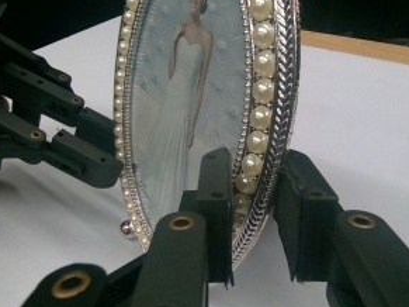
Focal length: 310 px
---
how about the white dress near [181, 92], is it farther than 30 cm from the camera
no

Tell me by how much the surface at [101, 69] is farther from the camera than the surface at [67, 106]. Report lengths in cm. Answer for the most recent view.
20.7 cm

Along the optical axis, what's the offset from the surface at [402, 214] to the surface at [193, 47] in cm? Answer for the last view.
-6.9 cm

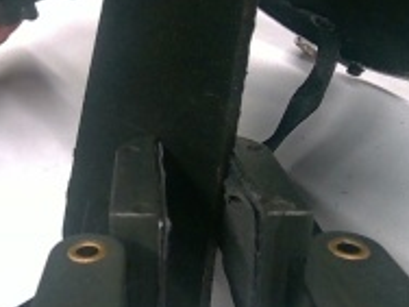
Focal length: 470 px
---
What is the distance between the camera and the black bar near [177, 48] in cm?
8.6 cm

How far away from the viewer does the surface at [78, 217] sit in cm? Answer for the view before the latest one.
22.2 cm

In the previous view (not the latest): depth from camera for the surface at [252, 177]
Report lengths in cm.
9.1 cm

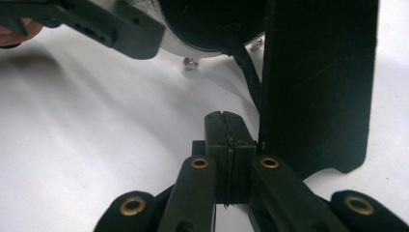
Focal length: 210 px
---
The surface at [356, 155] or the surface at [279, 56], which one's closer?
the surface at [279, 56]

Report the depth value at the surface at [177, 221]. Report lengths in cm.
4.5 cm

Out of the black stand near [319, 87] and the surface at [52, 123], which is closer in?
the black stand near [319, 87]

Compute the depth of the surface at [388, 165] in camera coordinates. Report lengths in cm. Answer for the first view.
22.1 cm

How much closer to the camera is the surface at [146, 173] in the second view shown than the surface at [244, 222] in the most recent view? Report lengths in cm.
2.2 cm

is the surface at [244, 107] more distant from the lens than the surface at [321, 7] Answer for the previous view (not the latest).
yes

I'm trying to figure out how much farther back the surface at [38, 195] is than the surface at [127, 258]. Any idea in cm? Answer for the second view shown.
12.0 cm

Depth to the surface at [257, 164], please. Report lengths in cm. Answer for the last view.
6.7 cm

